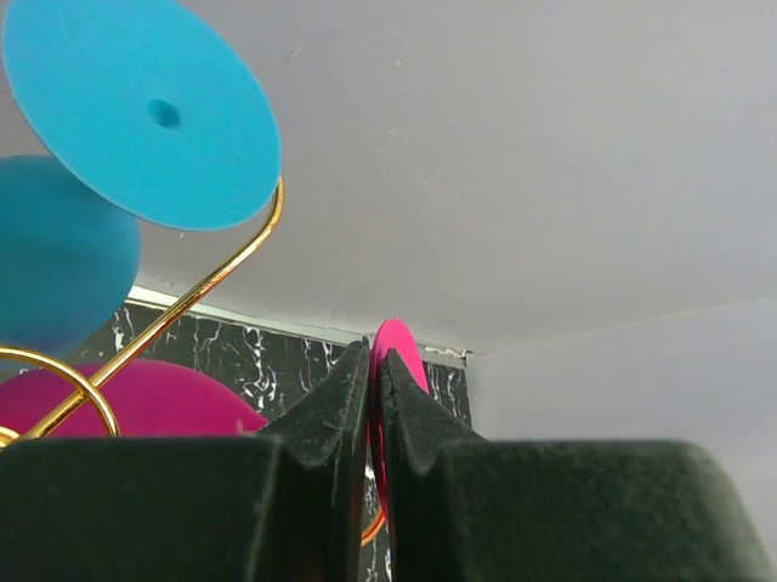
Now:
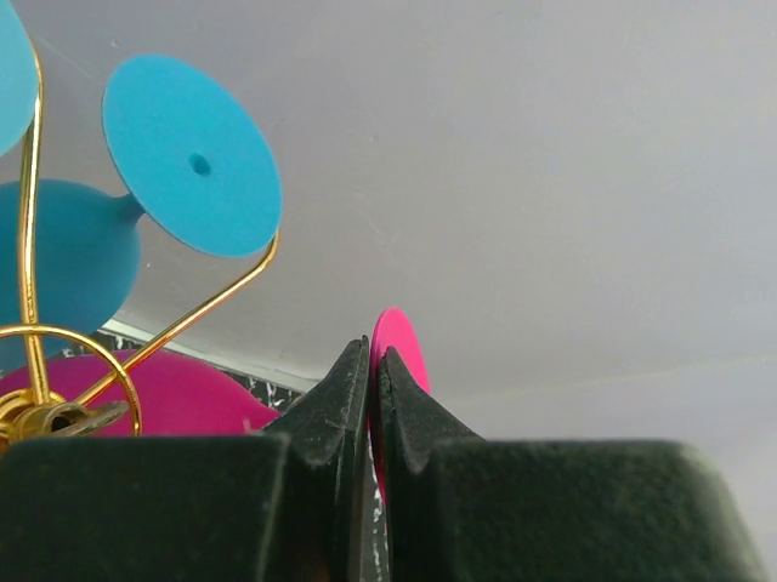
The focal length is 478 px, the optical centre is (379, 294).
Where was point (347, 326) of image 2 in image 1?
[399, 277]
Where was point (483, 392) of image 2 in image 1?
[552, 329]
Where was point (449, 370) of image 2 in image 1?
[513, 310]
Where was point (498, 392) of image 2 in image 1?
[568, 327]
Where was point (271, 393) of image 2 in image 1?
[328, 352]
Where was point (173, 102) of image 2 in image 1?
[115, 34]
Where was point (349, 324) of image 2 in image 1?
[400, 274]
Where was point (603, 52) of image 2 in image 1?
out of view
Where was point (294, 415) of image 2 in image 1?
on the gripper
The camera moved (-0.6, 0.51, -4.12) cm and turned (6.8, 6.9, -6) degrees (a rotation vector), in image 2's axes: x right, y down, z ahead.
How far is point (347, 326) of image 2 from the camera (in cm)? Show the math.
In image 1: (399, 277)
Lens distortion: small
With the camera's turn undone = (399, 277) rotated by (-6.8, -6.9, 6) degrees = (340, 333)
Parallax in x = 340 - 347 = -7 px, too small to triangulate
Depth ~ 60.5 cm
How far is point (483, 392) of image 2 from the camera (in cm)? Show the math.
In image 1: (552, 329)
Lens distortion: small
With the camera's turn undone = (552, 329) rotated by (-6.8, -6.9, 6) degrees = (484, 399)
Parallax in y = 399 - 392 = 7 px, too small to triangulate
Depth ~ 93.5 cm
